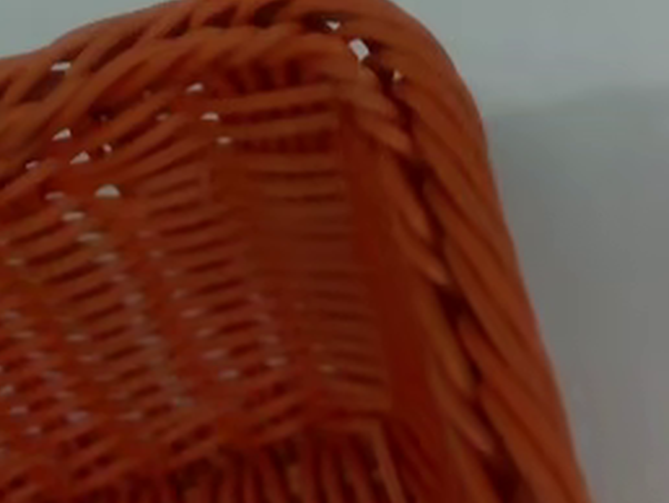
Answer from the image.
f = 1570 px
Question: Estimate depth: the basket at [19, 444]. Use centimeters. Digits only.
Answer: 31.3

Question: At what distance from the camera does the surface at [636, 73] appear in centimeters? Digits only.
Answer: 32.1

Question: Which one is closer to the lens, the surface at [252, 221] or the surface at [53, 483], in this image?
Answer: surface at [252, 221]

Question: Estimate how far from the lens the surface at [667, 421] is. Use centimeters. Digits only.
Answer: 28.6

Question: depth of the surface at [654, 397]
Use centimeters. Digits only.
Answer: 28.9

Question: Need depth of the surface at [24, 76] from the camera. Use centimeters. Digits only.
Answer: 25.8

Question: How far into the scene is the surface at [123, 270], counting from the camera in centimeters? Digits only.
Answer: 28.2

